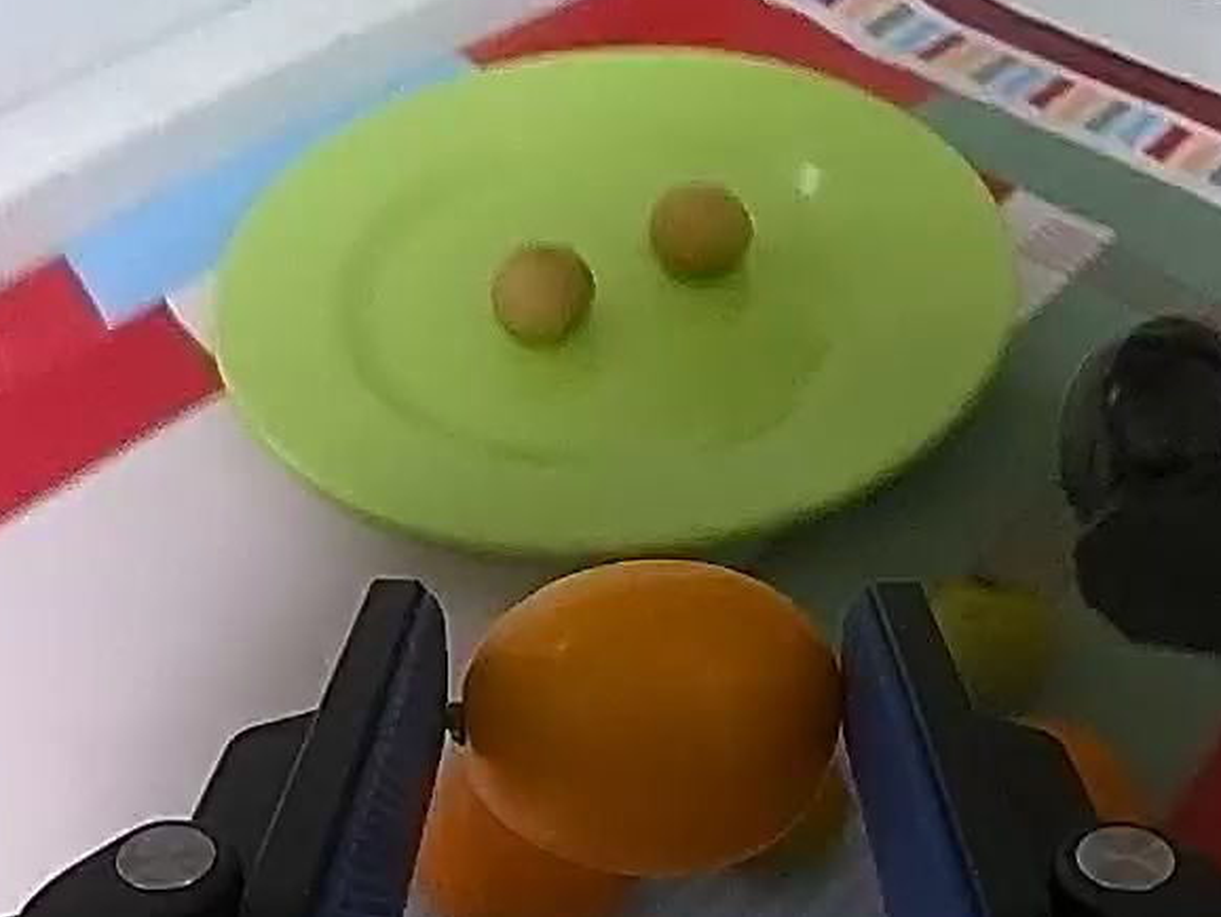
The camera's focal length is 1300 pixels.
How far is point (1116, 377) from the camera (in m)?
0.141
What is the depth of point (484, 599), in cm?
28.5
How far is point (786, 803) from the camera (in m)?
0.118
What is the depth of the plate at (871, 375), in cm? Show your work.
Physical span ≈ 21.5 cm
Opposite edges: (211, 323), (1016, 283)
Span in the image = sqrt((1016 - 211)^2 + (323 - 283)^2) = 806 px
Distance from the camera = focal length * physical span / span in the image = 1300 * 21.5 / 806 = 34.7 cm
